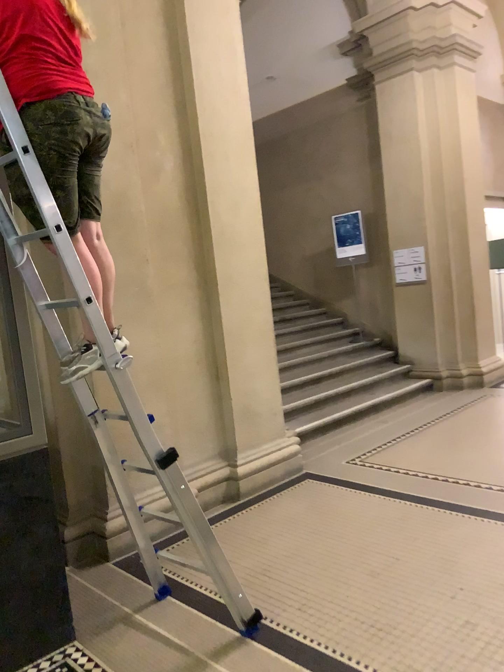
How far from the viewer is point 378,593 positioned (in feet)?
8.82

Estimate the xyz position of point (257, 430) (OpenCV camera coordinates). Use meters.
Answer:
(0.03, 0.76, 4.41)

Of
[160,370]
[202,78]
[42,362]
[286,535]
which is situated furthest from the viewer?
[202,78]

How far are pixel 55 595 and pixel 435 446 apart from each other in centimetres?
326

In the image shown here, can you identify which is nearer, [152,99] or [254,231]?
[152,99]

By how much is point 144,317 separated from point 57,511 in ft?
4.80

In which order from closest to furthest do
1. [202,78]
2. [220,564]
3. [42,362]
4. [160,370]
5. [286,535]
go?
[220,564]
[42,362]
[286,535]
[160,370]
[202,78]

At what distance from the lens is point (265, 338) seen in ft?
14.6

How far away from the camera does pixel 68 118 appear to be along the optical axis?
6.43 feet

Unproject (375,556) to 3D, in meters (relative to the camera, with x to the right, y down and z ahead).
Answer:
(0.67, 1.21, 3.05)

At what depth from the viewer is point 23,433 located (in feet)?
8.28

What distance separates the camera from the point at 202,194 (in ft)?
13.5

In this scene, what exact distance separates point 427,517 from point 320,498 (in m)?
0.78

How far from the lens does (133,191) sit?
3729 millimetres

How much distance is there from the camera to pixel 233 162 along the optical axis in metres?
4.18

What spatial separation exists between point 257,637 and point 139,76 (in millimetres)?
3440

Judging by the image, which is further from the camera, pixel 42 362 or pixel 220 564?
pixel 42 362

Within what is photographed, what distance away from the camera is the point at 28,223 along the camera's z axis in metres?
2.17

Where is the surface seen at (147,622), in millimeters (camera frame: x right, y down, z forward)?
(-505, 1373, 2662)

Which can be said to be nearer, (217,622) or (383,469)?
(217,622)

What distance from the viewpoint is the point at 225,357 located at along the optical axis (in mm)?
4211

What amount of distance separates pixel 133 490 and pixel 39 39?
7.73 feet

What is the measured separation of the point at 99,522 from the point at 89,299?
194 cm
